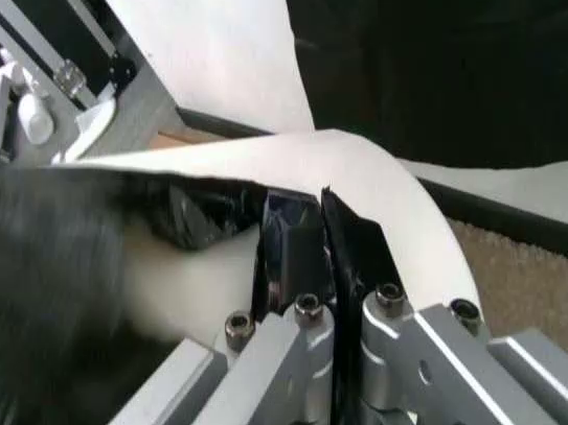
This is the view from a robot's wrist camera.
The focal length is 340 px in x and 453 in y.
| point (553, 306) z-depth | 17in |
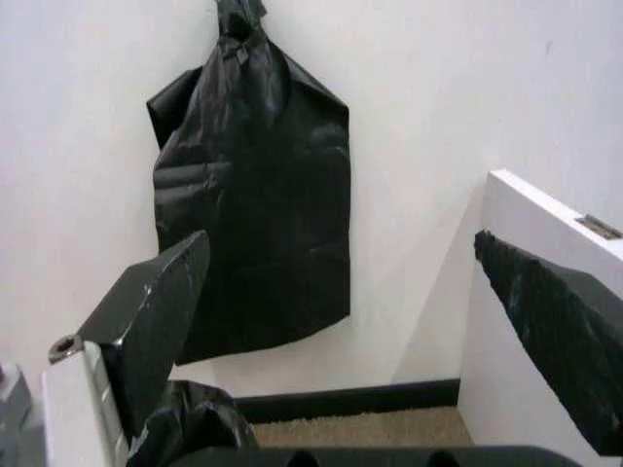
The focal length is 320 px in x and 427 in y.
| point (17, 86) z-depth | 17in |
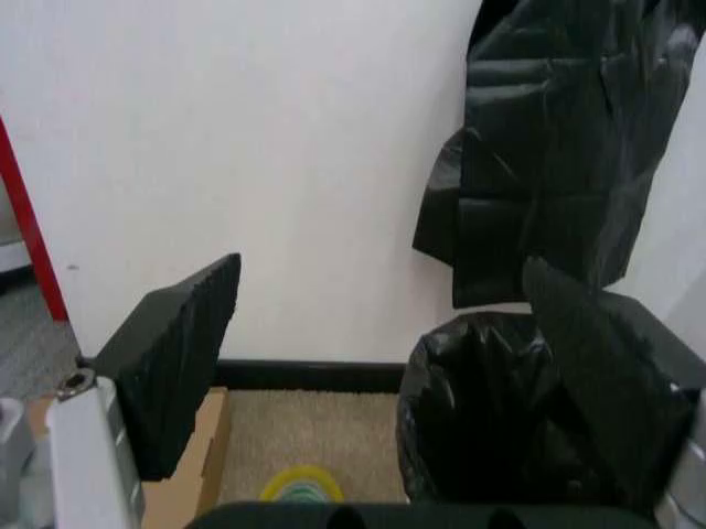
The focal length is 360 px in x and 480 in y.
| point (299, 446) z-depth | 23in |
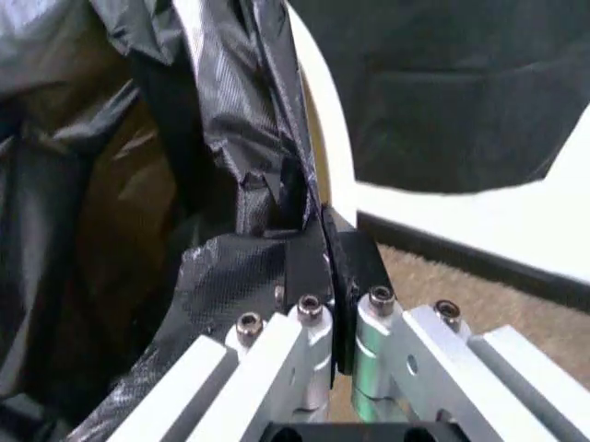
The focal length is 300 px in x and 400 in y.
| point (318, 29) z-depth | 11in |
